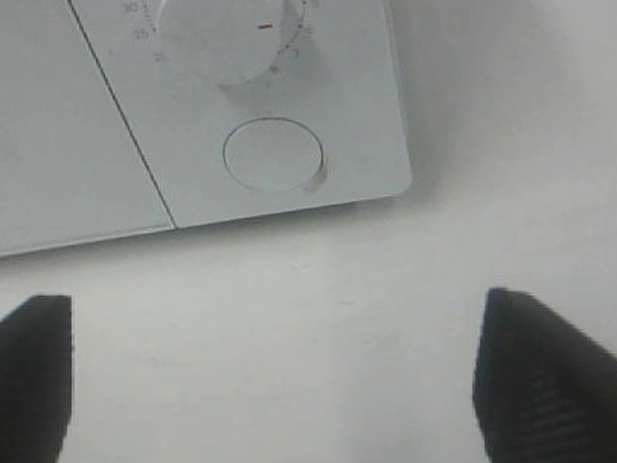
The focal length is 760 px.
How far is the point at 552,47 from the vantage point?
0.333m

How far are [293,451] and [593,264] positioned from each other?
0.110 metres

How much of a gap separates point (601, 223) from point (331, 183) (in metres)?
0.090

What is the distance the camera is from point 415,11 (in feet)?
1.229

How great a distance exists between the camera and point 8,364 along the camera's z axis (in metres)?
0.093

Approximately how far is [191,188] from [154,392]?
6.9 cm

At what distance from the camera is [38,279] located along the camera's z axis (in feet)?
0.941

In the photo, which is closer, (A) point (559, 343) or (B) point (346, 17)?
(A) point (559, 343)

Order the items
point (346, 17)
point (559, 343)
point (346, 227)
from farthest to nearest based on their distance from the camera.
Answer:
1. point (346, 227)
2. point (346, 17)
3. point (559, 343)

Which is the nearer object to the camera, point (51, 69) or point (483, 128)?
point (51, 69)

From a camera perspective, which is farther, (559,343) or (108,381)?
(108,381)

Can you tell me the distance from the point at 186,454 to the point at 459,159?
14.7 centimetres

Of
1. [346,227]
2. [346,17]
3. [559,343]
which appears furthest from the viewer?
[346,227]

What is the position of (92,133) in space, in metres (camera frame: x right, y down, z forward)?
(-0.072, -0.032, 0.248)

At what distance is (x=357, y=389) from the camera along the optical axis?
0.232 m

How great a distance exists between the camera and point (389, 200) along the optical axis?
0.286 meters

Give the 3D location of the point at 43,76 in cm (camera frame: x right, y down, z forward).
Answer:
(-8.3, -4.8, 23.2)

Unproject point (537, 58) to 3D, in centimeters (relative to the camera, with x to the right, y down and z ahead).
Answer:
(9.9, -7.5, 33.0)

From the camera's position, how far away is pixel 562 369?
0.096 meters

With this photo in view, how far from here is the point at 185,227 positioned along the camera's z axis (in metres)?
0.293

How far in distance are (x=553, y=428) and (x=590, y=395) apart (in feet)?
0.035

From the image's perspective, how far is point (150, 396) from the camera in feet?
0.799

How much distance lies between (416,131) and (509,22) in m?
0.087
